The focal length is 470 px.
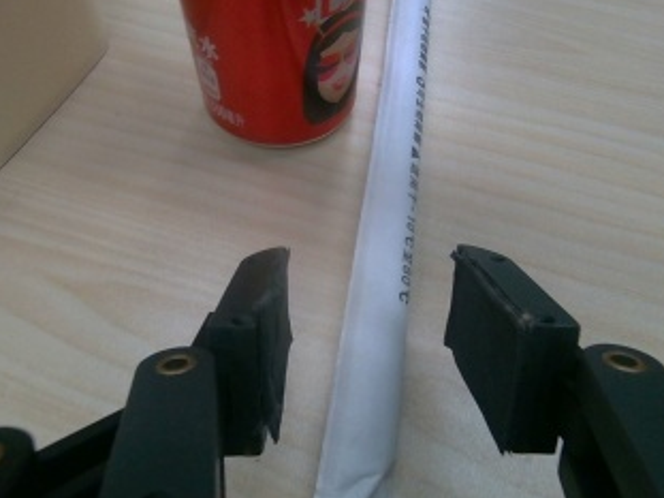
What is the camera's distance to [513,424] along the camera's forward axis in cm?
7.3

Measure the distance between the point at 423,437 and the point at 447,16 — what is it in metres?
0.183

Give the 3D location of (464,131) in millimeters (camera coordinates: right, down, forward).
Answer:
(50, -44, 175)

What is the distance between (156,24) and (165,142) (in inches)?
2.75

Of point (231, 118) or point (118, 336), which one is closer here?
point (118, 336)

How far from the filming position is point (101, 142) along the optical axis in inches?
6.47

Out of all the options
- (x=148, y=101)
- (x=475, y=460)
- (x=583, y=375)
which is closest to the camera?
(x=583, y=375)

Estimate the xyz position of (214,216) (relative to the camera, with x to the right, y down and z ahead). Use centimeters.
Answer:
(-3.8, -1.0, 15.1)

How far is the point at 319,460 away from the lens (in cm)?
11.6

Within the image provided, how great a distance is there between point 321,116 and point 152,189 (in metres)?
0.061

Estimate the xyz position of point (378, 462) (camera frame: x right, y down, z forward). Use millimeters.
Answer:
(11, 50, 109)

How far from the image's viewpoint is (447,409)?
0.406 ft

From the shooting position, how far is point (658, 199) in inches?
6.43

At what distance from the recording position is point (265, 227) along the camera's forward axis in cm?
14.9

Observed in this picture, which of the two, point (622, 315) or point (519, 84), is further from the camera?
point (519, 84)

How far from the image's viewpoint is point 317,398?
124 millimetres

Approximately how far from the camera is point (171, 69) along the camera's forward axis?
0.185m

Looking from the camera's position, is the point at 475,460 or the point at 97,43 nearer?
the point at 475,460

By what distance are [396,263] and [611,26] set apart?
16.9 cm

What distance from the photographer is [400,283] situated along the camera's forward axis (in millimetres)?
140

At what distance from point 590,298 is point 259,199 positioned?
10.9 cm

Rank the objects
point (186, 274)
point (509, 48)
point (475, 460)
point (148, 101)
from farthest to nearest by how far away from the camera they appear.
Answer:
point (509, 48)
point (148, 101)
point (186, 274)
point (475, 460)

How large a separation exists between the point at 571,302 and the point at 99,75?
0.620 feet
